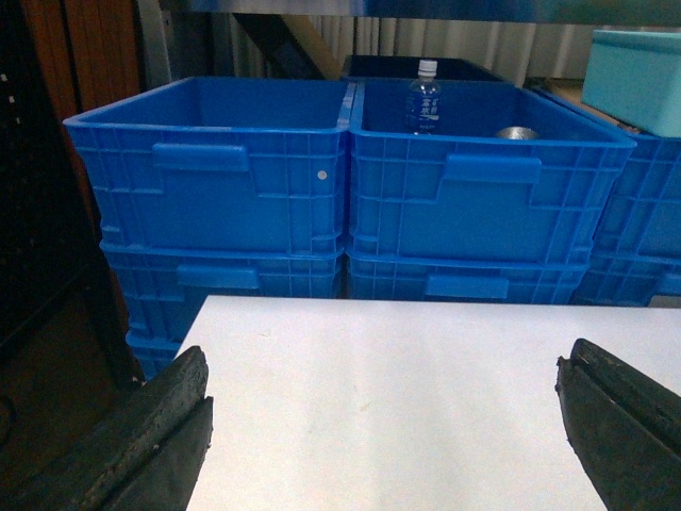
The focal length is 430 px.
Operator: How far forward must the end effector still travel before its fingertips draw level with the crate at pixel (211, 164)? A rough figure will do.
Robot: 387 millimeters
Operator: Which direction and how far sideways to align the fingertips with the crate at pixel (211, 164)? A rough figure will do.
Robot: left: 158 millimeters
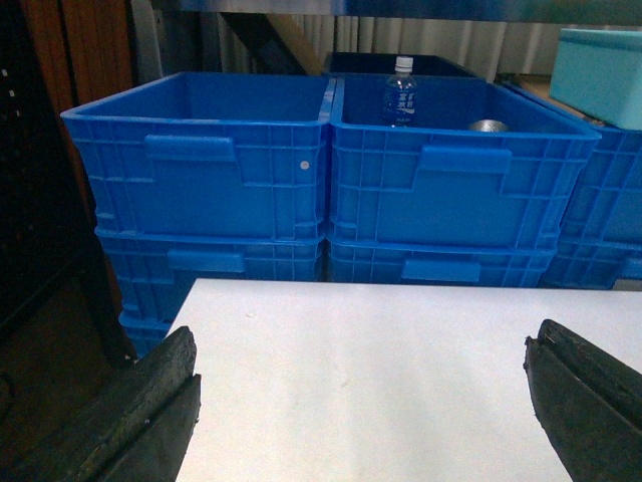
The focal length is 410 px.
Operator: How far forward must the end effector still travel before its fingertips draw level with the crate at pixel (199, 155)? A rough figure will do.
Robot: 387 millimeters
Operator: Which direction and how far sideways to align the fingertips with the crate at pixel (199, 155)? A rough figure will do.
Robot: left: 158 millimeters
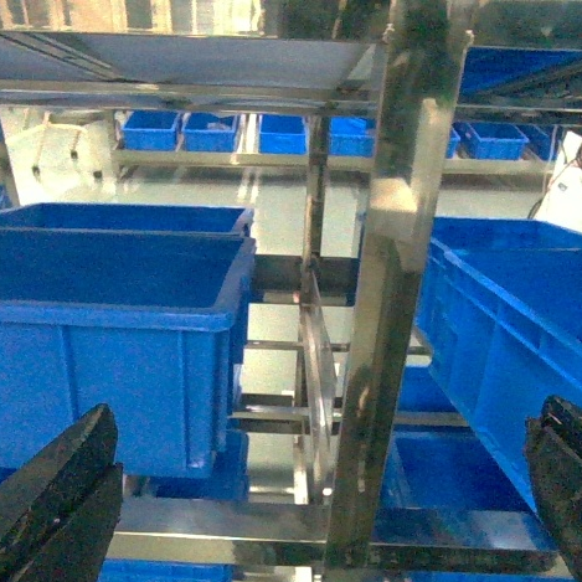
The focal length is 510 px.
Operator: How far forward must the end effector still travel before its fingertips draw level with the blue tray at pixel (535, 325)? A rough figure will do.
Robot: 282 millimeters
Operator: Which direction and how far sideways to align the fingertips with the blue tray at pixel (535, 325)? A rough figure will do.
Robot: right: 207 millimeters
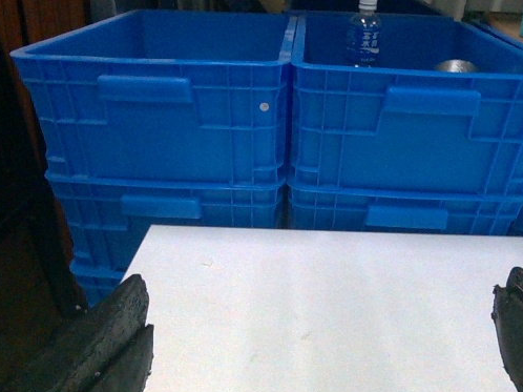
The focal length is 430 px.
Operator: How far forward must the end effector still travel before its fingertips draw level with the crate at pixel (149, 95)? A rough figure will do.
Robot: 388 millimeters
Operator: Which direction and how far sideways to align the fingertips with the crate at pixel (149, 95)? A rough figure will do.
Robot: left: 160 millimeters
